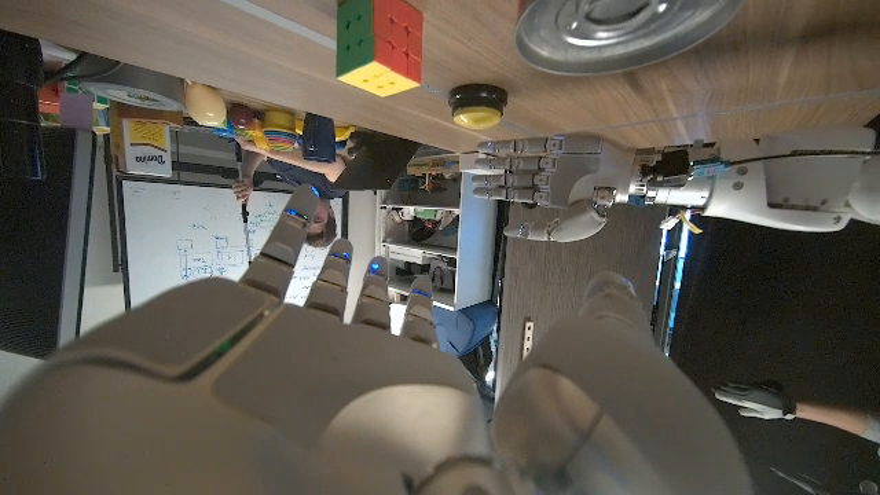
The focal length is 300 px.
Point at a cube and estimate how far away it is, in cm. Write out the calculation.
Pixel: (380, 26)
Opposite edges: (337, 48), (421, 48)
Apparent size = 421 - 337 = 84 px
Actual size ≈ 7.2 cm
Depth = focal length × actual size / apparent size = 300 × 7.2 / 84 = 25.7 cm
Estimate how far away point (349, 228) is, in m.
2.444
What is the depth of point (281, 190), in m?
1.848
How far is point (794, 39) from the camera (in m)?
0.273
